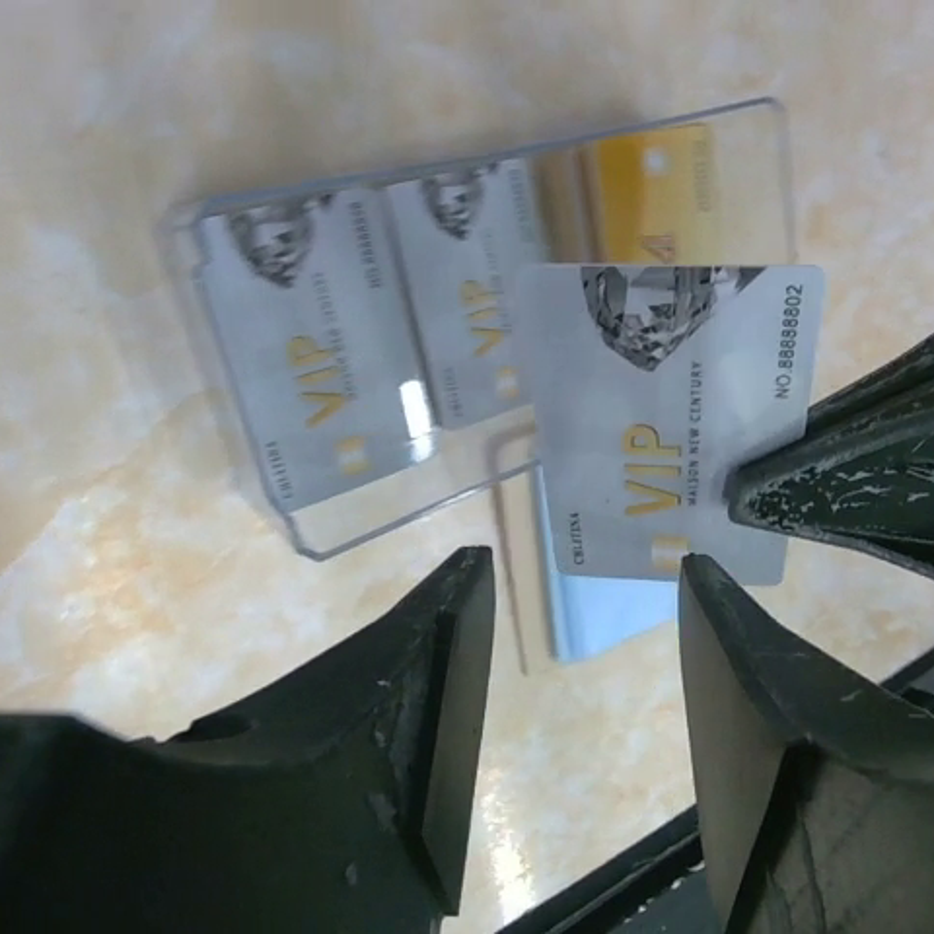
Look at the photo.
Q1. What's the straight-line gap from fingertip to the yellow credit card at 648,170, in millimeters? Answer in JSON.
A1. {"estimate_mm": 189}

